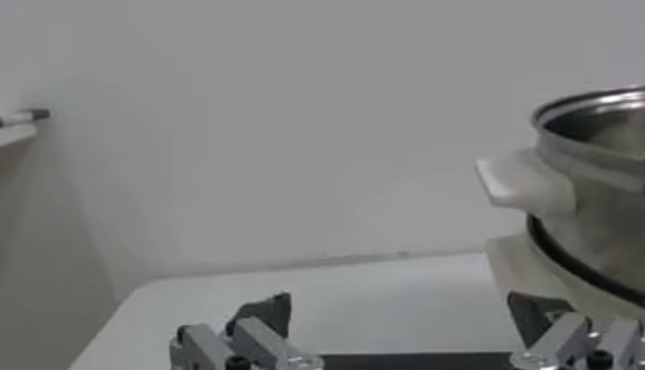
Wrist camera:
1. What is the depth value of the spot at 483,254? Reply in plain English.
The spot at 483,254 appears at a camera distance of 66.4 cm.
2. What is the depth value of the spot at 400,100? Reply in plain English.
The spot at 400,100 appears at a camera distance of 63.5 cm.
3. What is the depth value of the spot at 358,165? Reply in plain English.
The spot at 358,165 appears at a camera distance of 66.2 cm.
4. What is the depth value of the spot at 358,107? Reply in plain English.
The spot at 358,107 appears at a camera distance of 64.2 cm.
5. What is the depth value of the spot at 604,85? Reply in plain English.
The spot at 604,85 appears at a camera distance of 61.0 cm.
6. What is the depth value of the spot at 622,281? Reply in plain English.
The spot at 622,281 appears at a camera distance of 25.7 cm.
